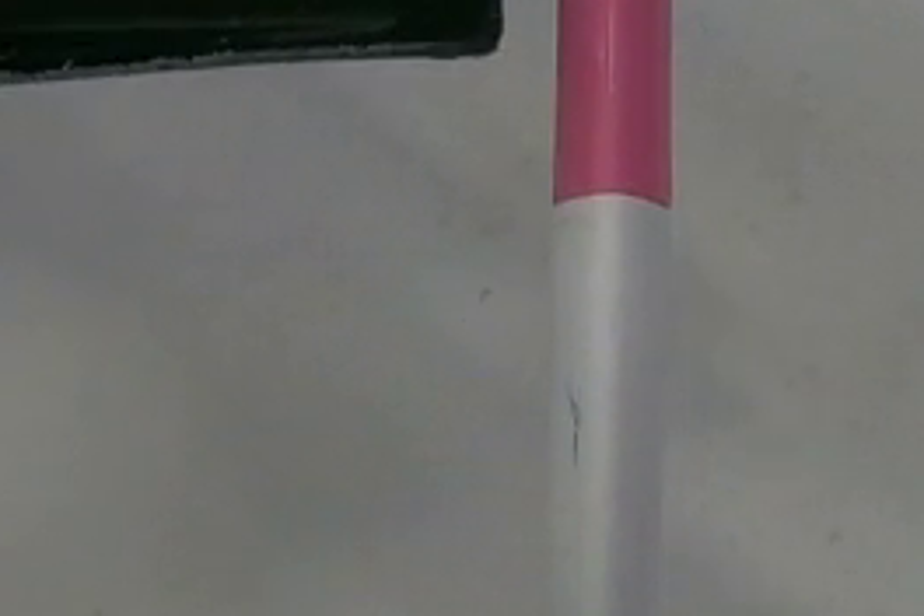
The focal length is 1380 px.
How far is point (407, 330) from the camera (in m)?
0.388
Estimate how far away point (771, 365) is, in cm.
36.5
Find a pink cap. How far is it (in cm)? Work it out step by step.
Location: (614, 71)
Edge pixels: (558, 56), (670, 56)
Size in pixels = 670 - 558 = 112 px
Actual size ~ 1.2 cm
Depth = focal length * actual size / size in pixels = 1380 * 1.2 / 112 = 14.8 cm
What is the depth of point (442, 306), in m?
0.387
